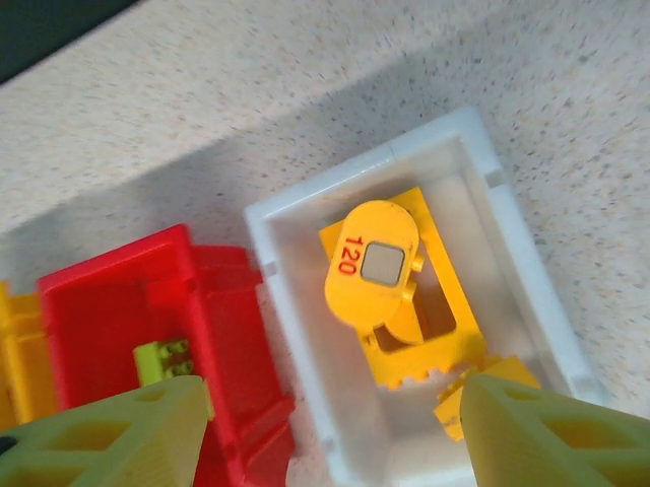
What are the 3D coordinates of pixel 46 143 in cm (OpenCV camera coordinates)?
(-26.0, -9.7, 36.5)

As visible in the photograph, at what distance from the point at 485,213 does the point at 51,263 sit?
370 mm

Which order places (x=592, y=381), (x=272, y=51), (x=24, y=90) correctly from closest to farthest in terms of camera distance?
(x=592, y=381), (x=272, y=51), (x=24, y=90)

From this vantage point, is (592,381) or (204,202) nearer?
(592,381)

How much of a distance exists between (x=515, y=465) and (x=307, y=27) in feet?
0.965

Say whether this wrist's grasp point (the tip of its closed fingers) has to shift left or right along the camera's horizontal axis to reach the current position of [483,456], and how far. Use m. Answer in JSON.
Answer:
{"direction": "right", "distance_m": 0.031}

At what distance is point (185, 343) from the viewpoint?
0.297m

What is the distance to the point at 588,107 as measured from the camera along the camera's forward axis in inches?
8.83

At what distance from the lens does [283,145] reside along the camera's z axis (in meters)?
0.286

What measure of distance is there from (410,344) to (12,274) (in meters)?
0.379

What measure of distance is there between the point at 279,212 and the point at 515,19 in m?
0.187

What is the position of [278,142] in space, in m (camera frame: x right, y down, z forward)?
(-0.034, -0.076, 0.287)

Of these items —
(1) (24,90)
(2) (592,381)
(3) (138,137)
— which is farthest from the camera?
(1) (24,90)

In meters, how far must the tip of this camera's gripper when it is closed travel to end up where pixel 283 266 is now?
0.112

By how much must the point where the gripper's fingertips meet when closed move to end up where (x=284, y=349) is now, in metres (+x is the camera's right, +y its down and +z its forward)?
(-0.031, 0.037, 0.187)

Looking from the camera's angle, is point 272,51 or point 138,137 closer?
point 272,51

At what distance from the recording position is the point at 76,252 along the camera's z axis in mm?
349

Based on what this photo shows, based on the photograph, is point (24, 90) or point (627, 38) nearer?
point (627, 38)

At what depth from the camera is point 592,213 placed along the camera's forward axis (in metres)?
0.222

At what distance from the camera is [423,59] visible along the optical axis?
0.839 ft

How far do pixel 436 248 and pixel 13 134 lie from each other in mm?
412

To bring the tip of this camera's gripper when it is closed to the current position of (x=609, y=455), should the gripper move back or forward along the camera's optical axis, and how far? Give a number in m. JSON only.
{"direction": "back", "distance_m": 0.036}

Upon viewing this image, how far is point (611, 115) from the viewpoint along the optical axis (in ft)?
0.723

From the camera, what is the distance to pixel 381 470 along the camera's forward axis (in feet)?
0.708

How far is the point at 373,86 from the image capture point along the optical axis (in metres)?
0.266

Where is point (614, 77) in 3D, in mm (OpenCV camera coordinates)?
(162, -95, 221)

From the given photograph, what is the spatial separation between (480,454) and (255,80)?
28.4 cm
